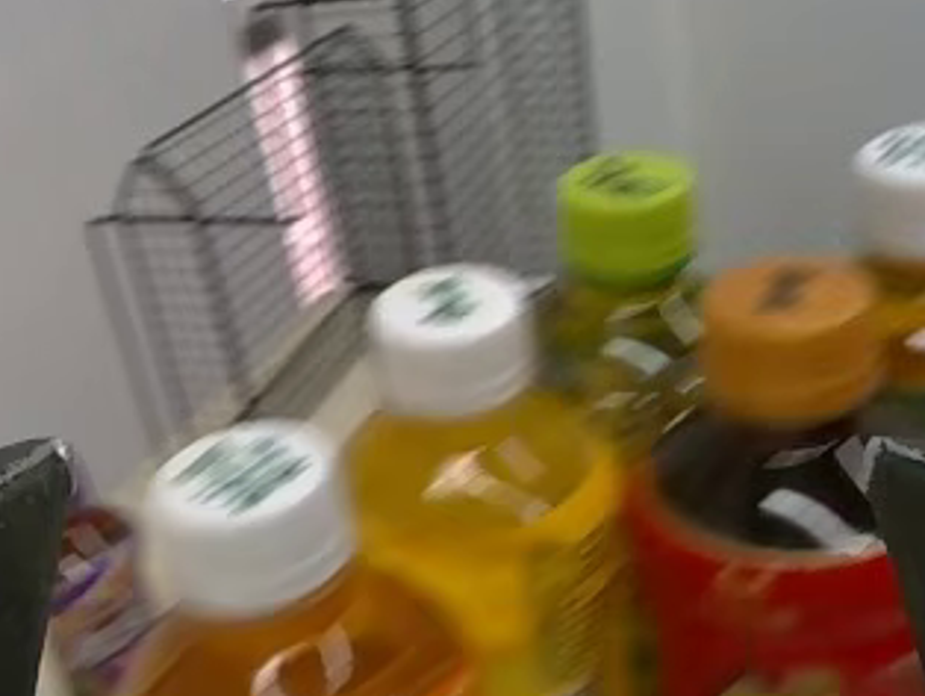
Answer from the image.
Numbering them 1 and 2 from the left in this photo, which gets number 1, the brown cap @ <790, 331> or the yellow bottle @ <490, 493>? The yellow bottle.
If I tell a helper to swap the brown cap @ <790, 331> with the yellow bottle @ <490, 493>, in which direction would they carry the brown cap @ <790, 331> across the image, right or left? Left.
